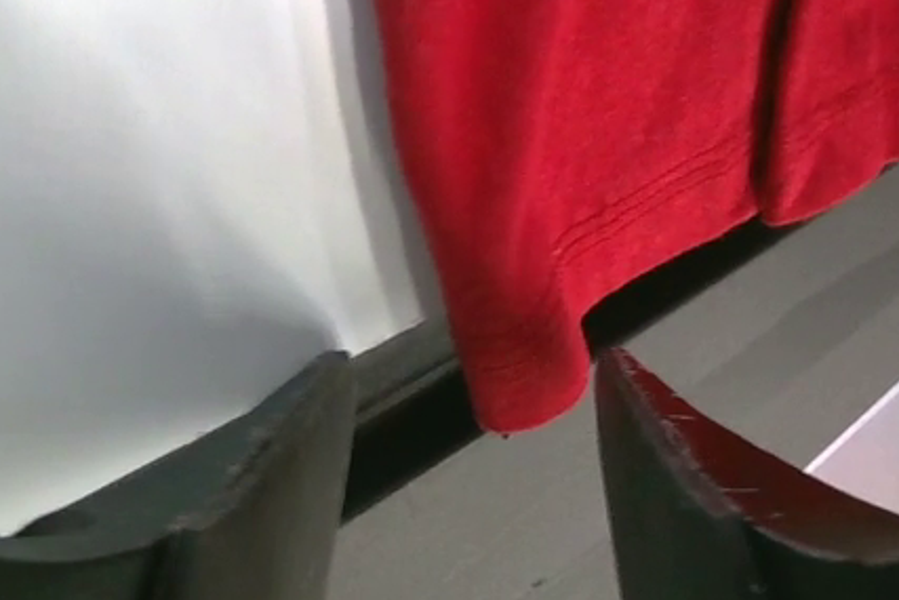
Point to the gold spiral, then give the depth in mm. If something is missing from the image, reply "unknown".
unknown
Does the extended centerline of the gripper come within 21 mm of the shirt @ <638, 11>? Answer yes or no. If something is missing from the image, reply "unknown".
no
